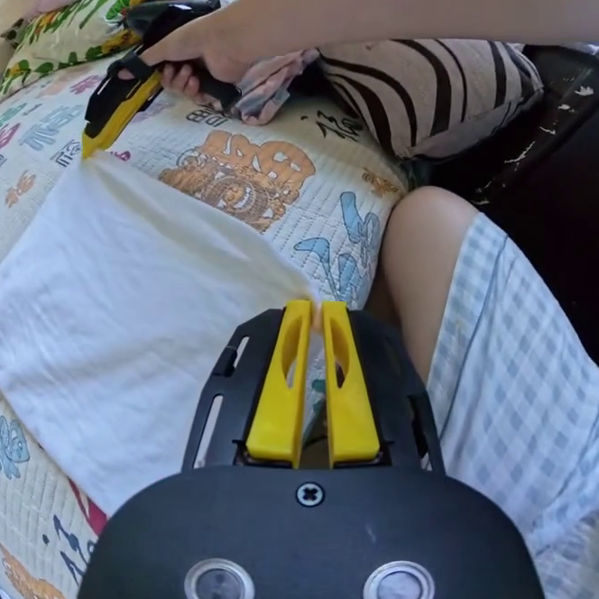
Estimate depth: the surface at x=189, y=412. (in m)
Answer:
The camera is 0.190m from the surface at x=189, y=412.
Distance of the surface at x=98, y=310 from the lens (m)?
Answer:
About 0.203m from the camera.
Pick the farther one: the surface at x=402, y=127 or the surface at x=511, y=354.
Answer:
the surface at x=402, y=127
